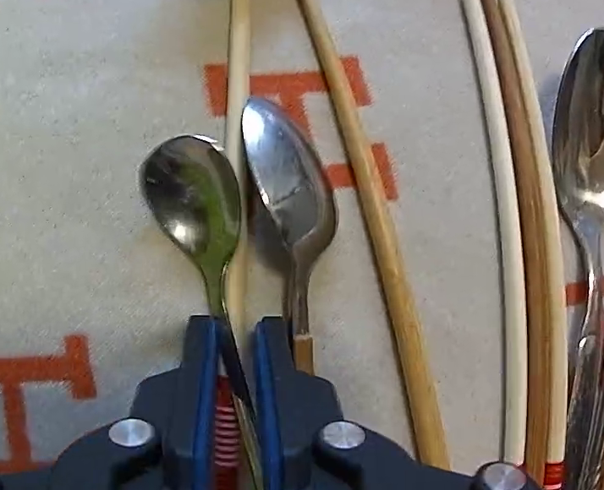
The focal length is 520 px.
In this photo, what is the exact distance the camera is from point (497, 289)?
145 mm

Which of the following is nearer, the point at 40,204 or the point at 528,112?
the point at 40,204

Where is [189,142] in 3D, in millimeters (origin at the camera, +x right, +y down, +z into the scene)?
(-28, -26, 128)

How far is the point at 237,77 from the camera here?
140 mm

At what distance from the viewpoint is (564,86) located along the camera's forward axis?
0.465 feet

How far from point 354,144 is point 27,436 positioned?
0.387ft

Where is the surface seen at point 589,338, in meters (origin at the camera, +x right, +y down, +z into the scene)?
(0.091, 0.030, 0.145)

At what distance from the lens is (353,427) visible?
0.281 feet

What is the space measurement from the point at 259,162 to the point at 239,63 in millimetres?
34

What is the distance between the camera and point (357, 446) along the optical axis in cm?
8.1

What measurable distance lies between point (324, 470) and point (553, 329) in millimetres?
93

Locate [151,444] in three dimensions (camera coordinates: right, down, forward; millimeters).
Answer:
(-23, 32, 77)

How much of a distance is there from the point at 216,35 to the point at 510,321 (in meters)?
0.12

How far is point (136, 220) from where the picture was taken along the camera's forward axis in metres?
0.13

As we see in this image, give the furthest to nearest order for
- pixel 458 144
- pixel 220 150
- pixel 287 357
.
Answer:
pixel 458 144 > pixel 220 150 > pixel 287 357

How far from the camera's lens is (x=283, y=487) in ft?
0.24

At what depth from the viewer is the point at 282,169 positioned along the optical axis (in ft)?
0.43

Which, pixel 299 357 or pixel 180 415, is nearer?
pixel 180 415

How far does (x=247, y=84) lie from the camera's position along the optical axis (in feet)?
0.46

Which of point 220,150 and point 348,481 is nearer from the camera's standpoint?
point 348,481

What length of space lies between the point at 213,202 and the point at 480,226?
7.7cm

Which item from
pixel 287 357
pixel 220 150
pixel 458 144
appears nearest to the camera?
pixel 287 357
